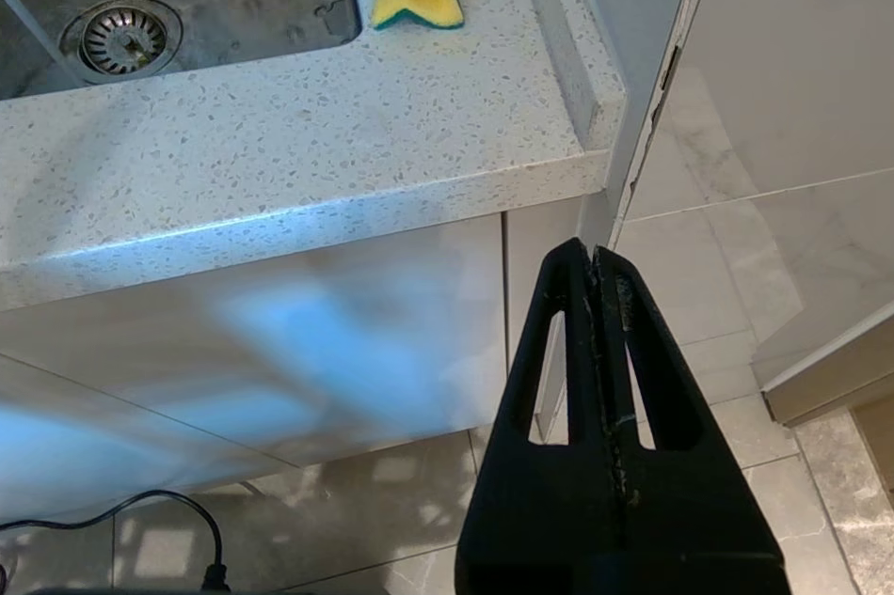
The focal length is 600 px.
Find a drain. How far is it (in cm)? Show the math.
Position in the image: (125, 32)
Opposite edges: (82, 40), (165, 40)
Span in the image = 165 - 82 = 83 px
Real span: about 8.0 cm
Depth = focal length * real span / span in the image = 600 * 8.0 / 83 = 57.8 cm
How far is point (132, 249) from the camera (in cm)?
27.7
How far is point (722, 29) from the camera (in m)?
0.217
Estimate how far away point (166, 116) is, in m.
0.300
